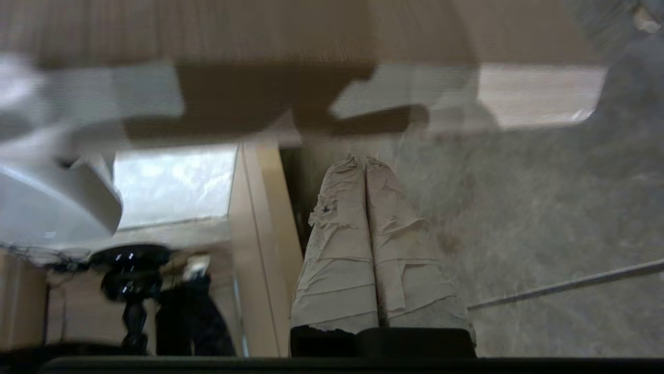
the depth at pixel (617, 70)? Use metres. 0.21 metres
